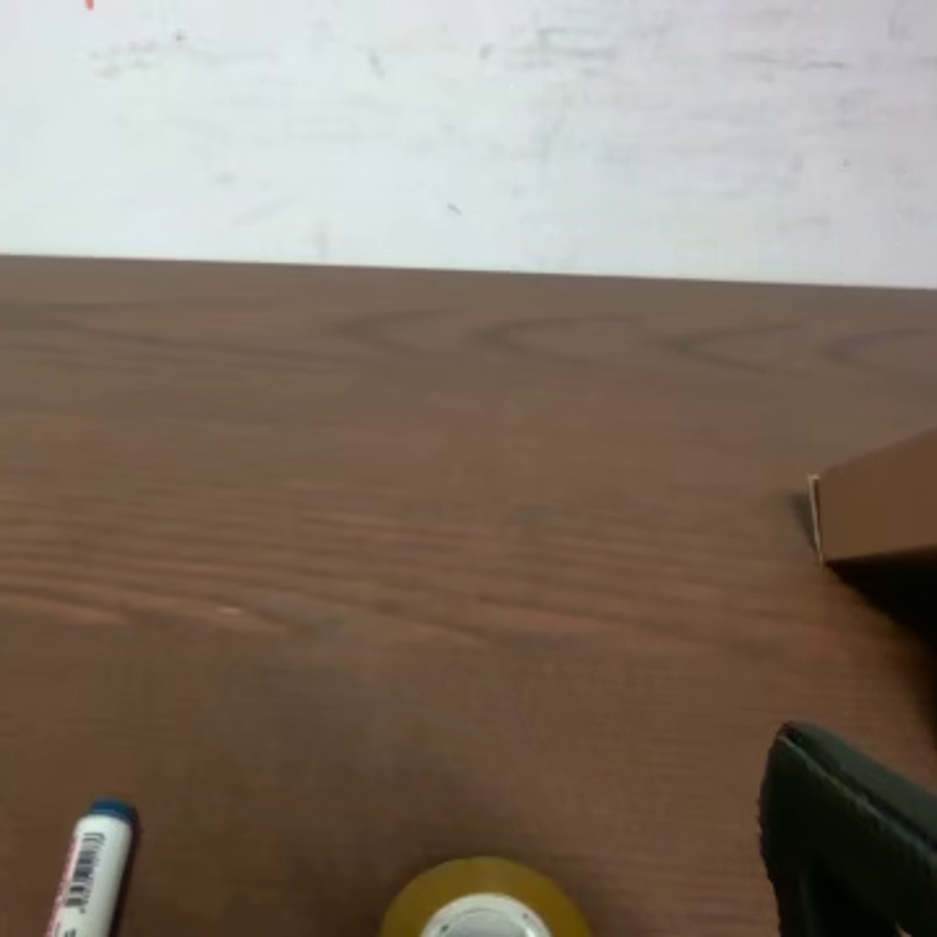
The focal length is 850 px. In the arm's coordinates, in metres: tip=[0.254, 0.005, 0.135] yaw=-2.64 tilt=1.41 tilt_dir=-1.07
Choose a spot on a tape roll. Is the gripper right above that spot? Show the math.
Tape roll: pixel (485, 896)
Spot straight below the gripper: below the image
Offset right in the image ≈ 0.037 m
Offset up in the image ≈ 0.054 m
Image right, in the arm's axes = (cos(yaw), sin(yaw)) = (cos(-2.64), sin(-2.64)) = (-0.877, -0.481)
Image up, in the arm's axes = (-sin(yaw), cos(yaw)) = (0.481, -0.877)
Move = offset right × image right + offset up × image up = 0.037 × (-0.877, -0.481) + 0.054 × (0.481, -0.877) = (-0.006, -0.065) m
New position = tip + move = (0.254, 0.005) + (-0.006, -0.065) = (0.248, -0.060) m
Distance to move = √((-0.006)² + (-0.065)²) = 0.065 m
Lined up (within 0.02 m)? 0.065 ≥ 0.02, so no
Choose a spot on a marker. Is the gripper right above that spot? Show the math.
Marker: pixel (92, 881)
Spot straight below the gripper: below the image
Offset right in the image ≈ -0.065 m
Offset up in the image ≈ 0.058 m
Image right, in the arm's axes = (cos(yaw), sin(yaw)) = (cos(-2.64), sin(-2.64)) = (-0.877, -0.481)
Image up, in the arm's axes = (-sin(yaw), cos(yaw)) = (0.481, -0.877)
Move = offset right × image right + offset up × image up = -0.065 × (-0.877, -0.481) + 0.058 × (0.481, -0.877) = (0.085, -0.020) m
New position = tip + move = (0.254, 0.005) + (0.085, -0.020) = (0.339, -0.015) m
Distance to move = √(0.085² + (-0.020)²) = 0.087 m
Lined up (within 0.02 m)? 0.087 ≥ 0.02, so no
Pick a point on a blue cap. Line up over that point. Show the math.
Blue cap: pixel (110, 808)
Spot straight below the gripper: below the image
Offset right in the image ≈ -0.066 m
Offset up in the image ≈ 0.082 m
Image right, in the arm's axes = (cos(yaw), sin(yaw)) = (cos(-2.64), sin(-2.64)) = (-0.877, -0.481)
Image up, in the arm's axes = (-sin(yaw), cos(yaw)) = (0.481, -0.877)
Move = offset right × image right + offset up × image up = -0.066 × (-0.877, -0.481) + 0.082 × (0.481, -0.877) = (0.097, -0.040) m
New position = tip + move = (0.254, 0.005) + (0.097, -0.040) = (0.351, -0.035) m
Distance to move = √(0.097² + (-0.040)²) = 0.105 m
Lined up to begin with (within 0.02 m)? 0.105 ≥ 0.02, so no
